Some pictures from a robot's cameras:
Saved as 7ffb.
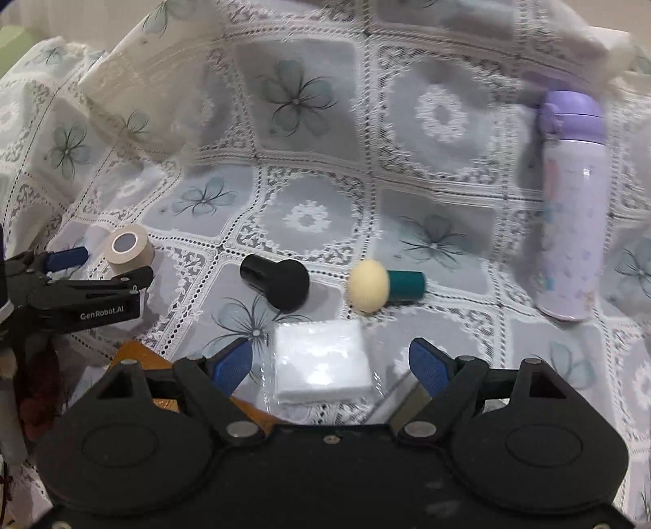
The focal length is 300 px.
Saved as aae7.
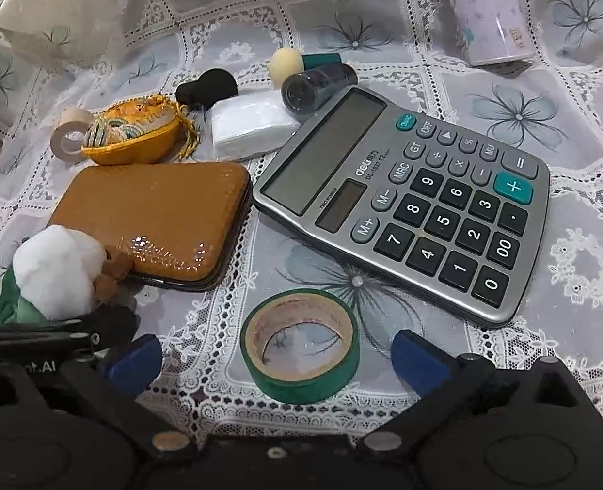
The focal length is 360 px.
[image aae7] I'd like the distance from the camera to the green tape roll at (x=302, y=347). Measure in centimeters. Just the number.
15.2
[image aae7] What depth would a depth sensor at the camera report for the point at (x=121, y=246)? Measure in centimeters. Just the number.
19.0
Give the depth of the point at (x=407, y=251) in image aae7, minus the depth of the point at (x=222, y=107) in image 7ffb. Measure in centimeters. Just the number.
-9.4
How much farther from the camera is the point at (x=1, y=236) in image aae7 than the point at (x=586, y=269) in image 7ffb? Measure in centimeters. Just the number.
6.2
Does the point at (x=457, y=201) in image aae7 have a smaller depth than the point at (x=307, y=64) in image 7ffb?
Yes
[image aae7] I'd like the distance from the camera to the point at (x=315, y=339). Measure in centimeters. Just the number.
15.3
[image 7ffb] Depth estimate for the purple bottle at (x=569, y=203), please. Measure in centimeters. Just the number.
18.0
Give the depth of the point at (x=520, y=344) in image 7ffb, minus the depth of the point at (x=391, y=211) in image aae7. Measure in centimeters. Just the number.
2.8
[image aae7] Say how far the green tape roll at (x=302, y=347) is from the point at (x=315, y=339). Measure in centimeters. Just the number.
0.7
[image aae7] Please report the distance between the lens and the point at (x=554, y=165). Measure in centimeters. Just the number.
18.2
